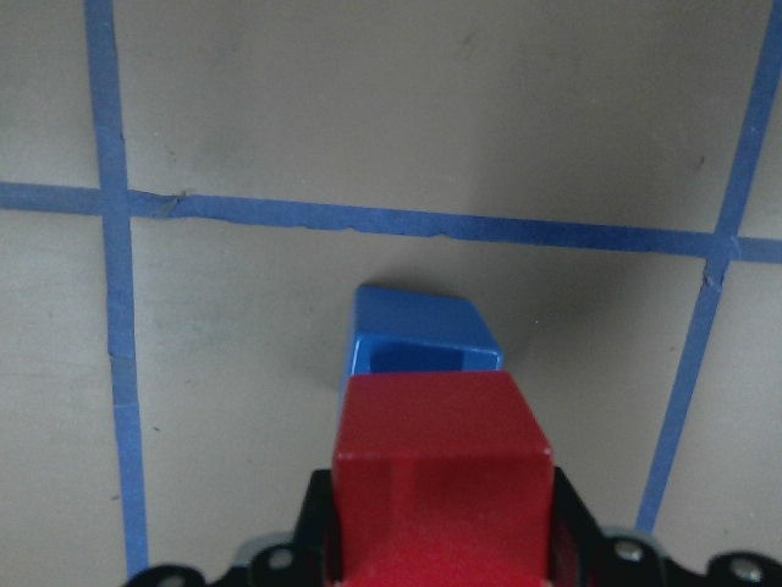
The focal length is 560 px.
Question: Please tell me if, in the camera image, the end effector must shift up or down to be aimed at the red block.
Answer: up

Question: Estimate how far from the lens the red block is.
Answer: 123 mm

